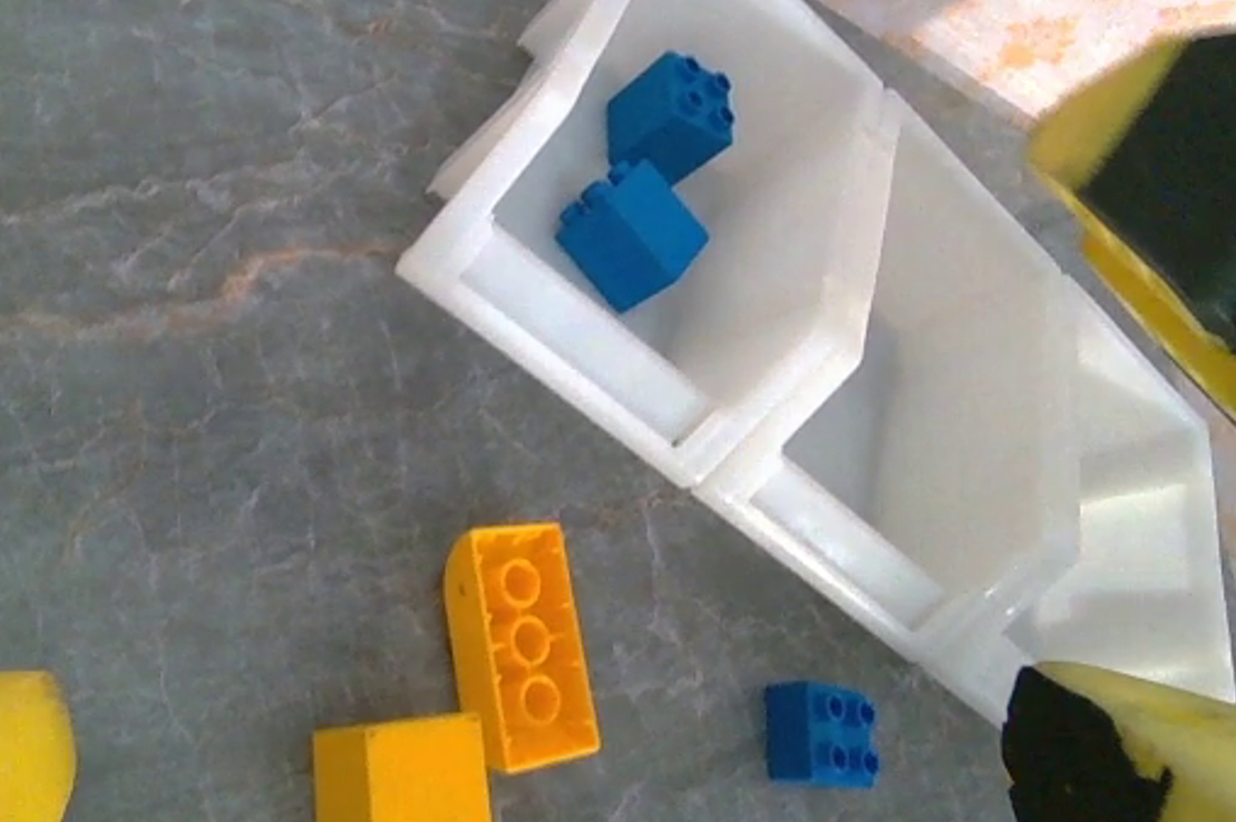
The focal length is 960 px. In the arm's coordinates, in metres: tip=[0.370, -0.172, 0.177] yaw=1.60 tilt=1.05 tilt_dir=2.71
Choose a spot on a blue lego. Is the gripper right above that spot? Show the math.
Blue lego: at (631, 232)
Going straight down, the gripper lands at: (97, 771)
Gap right in the picture ≈ 0.139 m
Gap up in the picture ≈ 0.173 m
Picture right, in the arm's axes = (cos(yaw), sin(yaw)) = (cos(1.60), sin(1.60)) = (-0.029, 1.000)
Picture up, in the arm's axes = (-sin(yaw), cos(yaw)) = (-1.000, -0.029)
Move = gap right × picture right + gap up × picture up = 0.139 × (-0.029, 1.000) + 0.173 × (-1.000, -0.029) = (-0.177, 0.134) m
Goal = tip + move = (0.370, -0.172) + (-0.177, 0.134) = (0.193, -0.038) m
Length of the move = √((-0.177)² + 0.134²) = 0.222 m
Lined up (within 0.02 m)? 0.222 ≥ 0.02, so no
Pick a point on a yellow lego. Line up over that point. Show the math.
Yellow lego: at (517, 650)
Going straight down, the gripper lands at: (97, 771)
Gap right in the picture ≈ 0.100 m
Gap up in the picture ≈ 0.031 m
Picture right, in the arm's axes = (cos(yaw), sin(yaw)) = (cos(1.60), sin(1.60)) = (-0.029, 1.000)
Picture up, in the arm's axes = (-sin(yaw), cos(yaw)) = (-1.000, -0.029)
Move = gap right × picture right + gap up × picture up = 0.100 × (-0.029, 1.000) + 0.031 × (-1.000, -0.029) = (-0.034, 0.099) m
Goal = tip + move = (0.370, -0.172) + (-0.034, 0.099) = (0.336, -0.073) m
Length of the move = √((-0.034)² + 0.099²) = 0.105 m
Lined up before moving (within 0.02 m)? 0.105 ≥ 0.02, so no
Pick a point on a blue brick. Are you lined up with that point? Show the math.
Blue brick: at (818, 723)
Going straight down, the gripper lands at: (97, 771)
Gap right in the picture ≈ 0.226 m
Gap up in the picture ≈ 0.017 m
Picture right, in the arm's axes = (cos(yaw), sin(yaw)) = (cos(1.60), sin(1.60)) = (-0.029, 1.000)
Picture up, in the arm's axes = (-sin(yaw), cos(yaw)) = (-1.000, -0.029)
Move = gap right × picture right + gap up × picture up = 0.226 × (-0.029, 1.000) + 0.017 × (-1.000, -0.029) = (-0.024, 0.226) m
Goal = tip + move = (0.370, -0.172) + (-0.024, 0.226) = (0.346, 0.054) m
Length of the move = √((-0.024)² + 0.226²) = 0.227 m
Lined up (within 0.02 m)? 0.227 ≥ 0.02, so no
